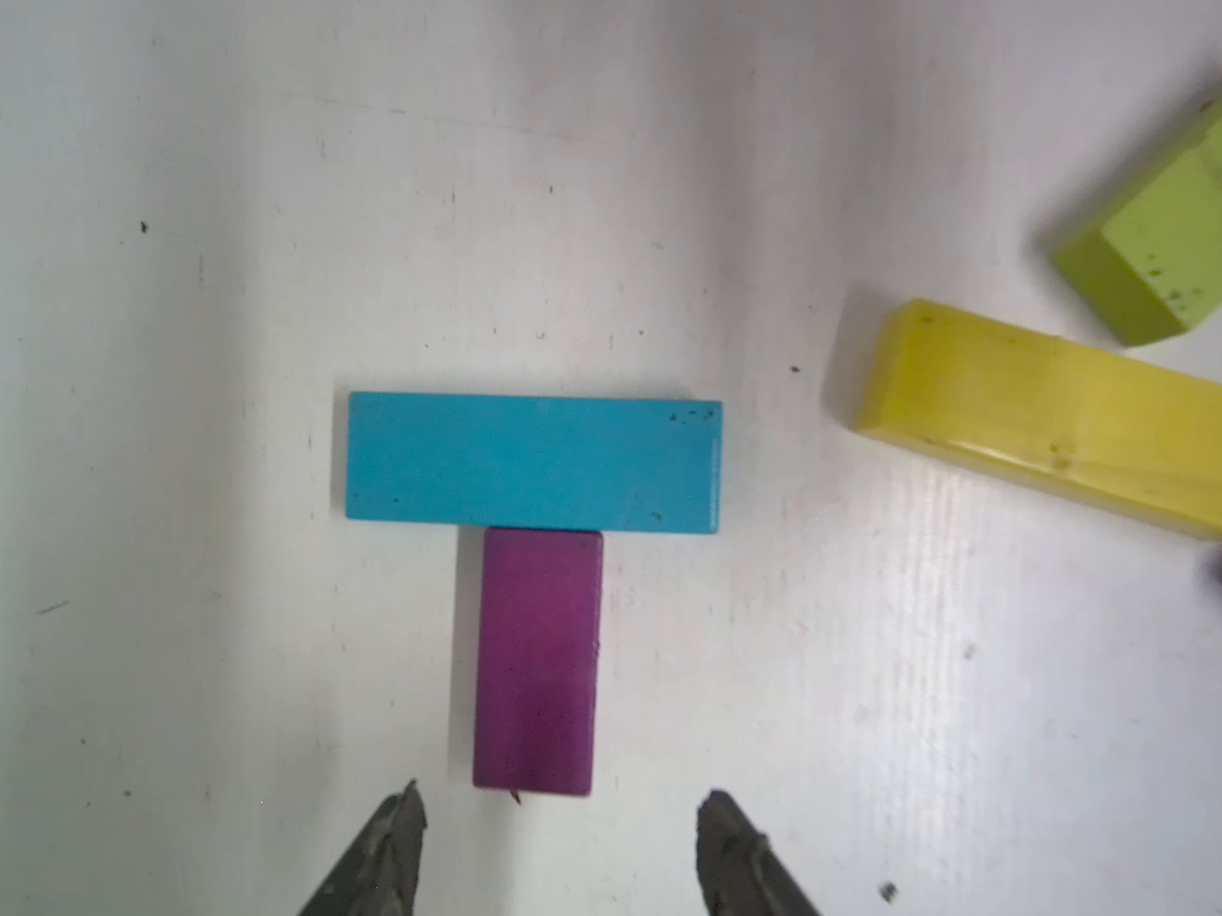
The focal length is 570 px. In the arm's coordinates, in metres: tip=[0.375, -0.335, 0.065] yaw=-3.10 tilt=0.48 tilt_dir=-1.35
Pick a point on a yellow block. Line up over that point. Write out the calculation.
Yellow block: at (1148, 441)
Going straight down, the gripper lands at: (577, 725)
Error right in the image ≈ 0.126 m
Error up in the image ≈ 0.062 m
Image right, in the arm's axes = (cos(yaw), sin(yaw)) = (cos(-3.10), sin(-3.10)) = (-0.999, -0.042)
Image up, in the arm's axes = (-sin(yaw), cos(yaw)) = (0.042, -0.999)
Move = error right × image right + error up × image up = 0.126 × (-0.999, -0.042) + 0.062 × (0.042, -0.999) = (-0.123, -0.067) m
New position = tip + move = (0.375, -0.335) + (-0.123, -0.067) = (0.252, -0.402) m
Length of the move = √((-0.123)² + (-0.067)²) = 0.140 m
Already lined up (within 0.02 m)? 0.140 ≥ 0.02, so no
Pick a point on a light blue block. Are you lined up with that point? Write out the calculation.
Light blue block: at (455, 459)
Going straight down, the gripper lands at: (577, 725)
Error right in the image ≈ -0.030 m
Error up in the image ≈ 0.059 m
Image right, in the arm's axes = (cos(yaw), sin(yaw)) = (cos(-3.10), sin(-3.10)) = (-0.999, -0.042)
Image up, in the arm's axes = (-sin(yaw), cos(yaw)) = (0.042, -0.999)
Move = error right × image right + error up × image up = -0.030 × (-0.999, -0.042) + 0.059 × (0.042, -0.999) = (0.032, -0.058) m
New position = tip + move = (0.375, -0.335) + (0.032, -0.058) = (0.407, -0.393) m
Length of the move = √(0.032² + (-0.058)²) = 0.066 m
Lined up (within 0.02 m)? 0.066 ≥ 0.02, so no
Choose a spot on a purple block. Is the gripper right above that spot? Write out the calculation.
Purple block: at (545, 568)
Going straight down, the gripper lands at: (577, 725)
Error right in the image ≈ -0.008 m
Error up in the image ≈ 0.034 m
Image right, in the arm's axes = (cos(yaw), sin(yaw)) = (cos(-3.10), sin(-3.10)) = (-0.999, -0.042)
Image up, in the arm's axes = (-sin(yaw), cos(yaw)) = (0.042, -0.999)
Move = error right × image right + error up × image up = -0.008 × (-0.999, -0.042) + 0.034 × (0.042, -0.999) = (0.009, -0.034) m
New position = tip + move = (0.375, -0.335) + (0.009, -0.034) = (0.384, -0.369) m
Length of the move = √(0.009² + (-0.034)²) = 0.035 m
Lined up (within 0.02 m)? 0.035 ≥ 0.02, so no
